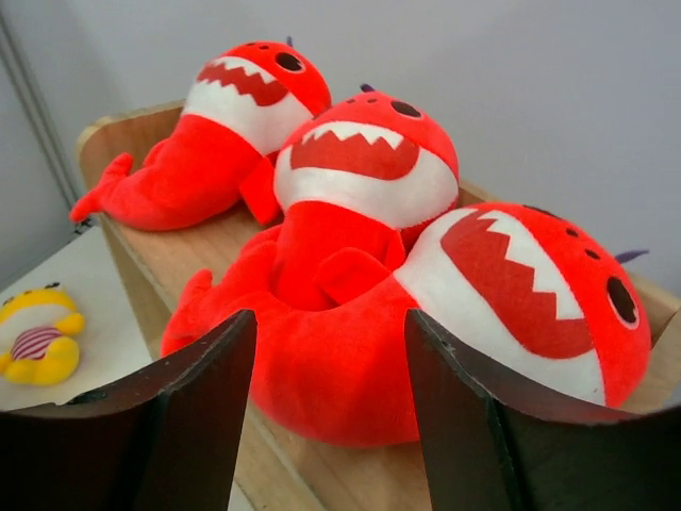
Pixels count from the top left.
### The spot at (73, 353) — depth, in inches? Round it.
Approximately 26 in.

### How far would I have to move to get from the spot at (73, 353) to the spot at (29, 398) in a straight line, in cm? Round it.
Roughly 9 cm in a straight line.

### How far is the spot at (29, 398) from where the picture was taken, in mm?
Roughly 646 mm.

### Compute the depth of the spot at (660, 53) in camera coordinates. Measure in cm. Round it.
Roughly 42 cm.

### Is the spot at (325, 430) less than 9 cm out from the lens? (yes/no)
no

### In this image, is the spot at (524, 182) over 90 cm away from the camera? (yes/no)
no

